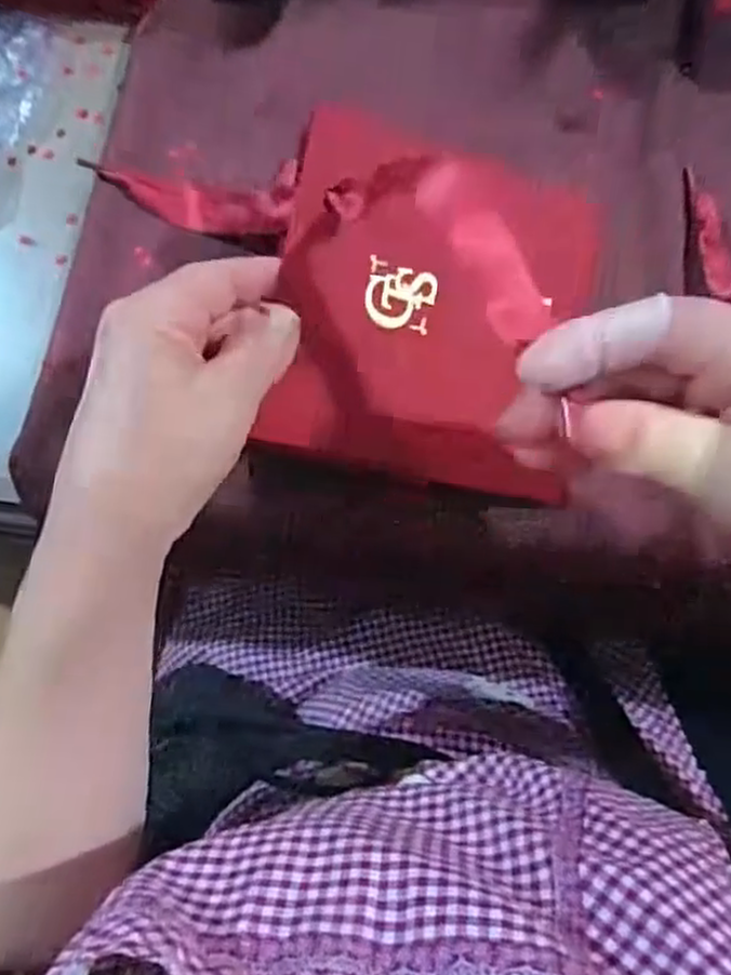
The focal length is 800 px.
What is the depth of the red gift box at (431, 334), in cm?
33.2
